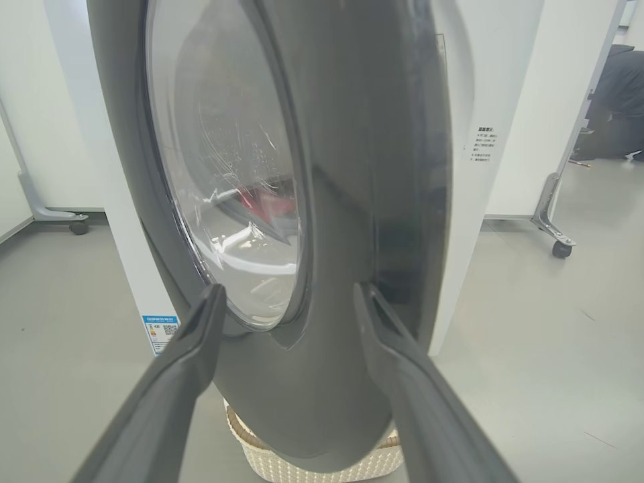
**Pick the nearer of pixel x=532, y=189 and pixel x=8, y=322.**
pixel x=8, y=322

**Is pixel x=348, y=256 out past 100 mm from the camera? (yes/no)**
Yes.

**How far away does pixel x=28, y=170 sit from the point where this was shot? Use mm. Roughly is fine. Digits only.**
1020

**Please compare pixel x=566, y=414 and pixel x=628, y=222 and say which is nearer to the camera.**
pixel x=566, y=414

